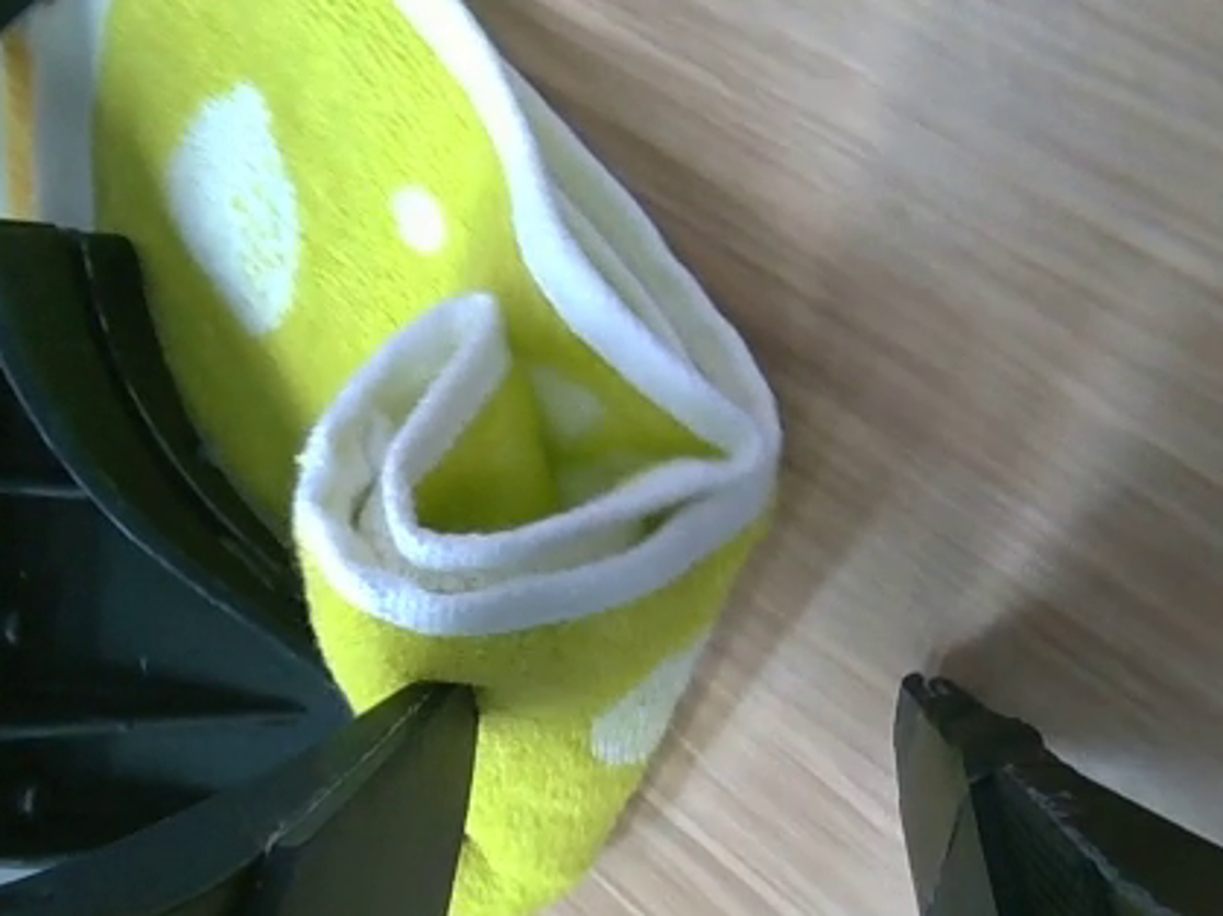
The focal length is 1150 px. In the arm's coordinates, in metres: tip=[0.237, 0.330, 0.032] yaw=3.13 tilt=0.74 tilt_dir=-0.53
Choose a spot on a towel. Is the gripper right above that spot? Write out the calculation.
Towel: at (448, 360)
Spot straight below the gripper: (770, 635)
Gap right in the image ≈ -0.033 m
Gap up in the image ≈ 0.040 m
Image right, in the arm's axes = (cos(yaw), sin(yaw)) = (cos(3.13), sin(3.13)) = (-1.000, 0.012)
Image up, in the arm's axes = (-sin(yaw), cos(yaw)) = (-0.012, -1.000)
Move = gap right × image right + gap up × image up = -0.033 × (-1.000, 0.012) + 0.040 × (-0.012, -1.000) = (0.033, -0.040) m
Goal = tip + move = (0.237, 0.330) + (0.033, -0.040) = (0.270, 0.290) m
Distance to move = √(0.033² + (-0.040)²) = 0.052 m
Lined up (within 0.02 m)? 0.052 ≥ 0.02, so no
